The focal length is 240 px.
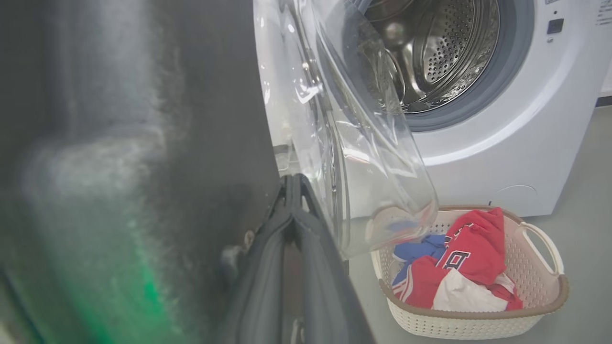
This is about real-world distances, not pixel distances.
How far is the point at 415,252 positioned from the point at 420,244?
3.0 centimetres

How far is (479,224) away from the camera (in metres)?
0.484

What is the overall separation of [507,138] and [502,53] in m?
0.173

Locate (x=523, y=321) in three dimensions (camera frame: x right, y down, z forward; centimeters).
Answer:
(35.5, 25.1, 35.0)

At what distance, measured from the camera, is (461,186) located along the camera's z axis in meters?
0.558

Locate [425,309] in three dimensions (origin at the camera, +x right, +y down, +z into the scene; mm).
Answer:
(196, 232, 368)

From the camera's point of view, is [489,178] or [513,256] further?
[489,178]

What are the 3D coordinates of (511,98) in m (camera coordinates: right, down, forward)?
(0.416, -0.136, 0.448)

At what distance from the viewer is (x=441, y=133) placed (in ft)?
1.679

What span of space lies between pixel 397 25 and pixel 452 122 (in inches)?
16.43

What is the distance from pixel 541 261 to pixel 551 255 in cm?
2.7

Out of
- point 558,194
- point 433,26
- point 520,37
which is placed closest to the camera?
point 520,37

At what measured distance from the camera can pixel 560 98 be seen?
0.414 m

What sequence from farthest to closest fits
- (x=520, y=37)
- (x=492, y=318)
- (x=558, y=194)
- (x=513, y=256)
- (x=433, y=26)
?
(x=433, y=26) > (x=558, y=194) > (x=513, y=256) > (x=520, y=37) > (x=492, y=318)

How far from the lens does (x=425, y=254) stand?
1.675ft

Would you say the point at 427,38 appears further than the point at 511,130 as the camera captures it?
Yes

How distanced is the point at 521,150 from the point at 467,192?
0.476ft

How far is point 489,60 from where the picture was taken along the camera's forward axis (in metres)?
0.445

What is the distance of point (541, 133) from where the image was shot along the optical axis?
0.457m

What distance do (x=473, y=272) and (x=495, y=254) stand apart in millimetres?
53

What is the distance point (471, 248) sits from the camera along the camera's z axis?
0.445 metres

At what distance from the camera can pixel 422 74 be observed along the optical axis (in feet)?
2.566

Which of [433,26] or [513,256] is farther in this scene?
[433,26]
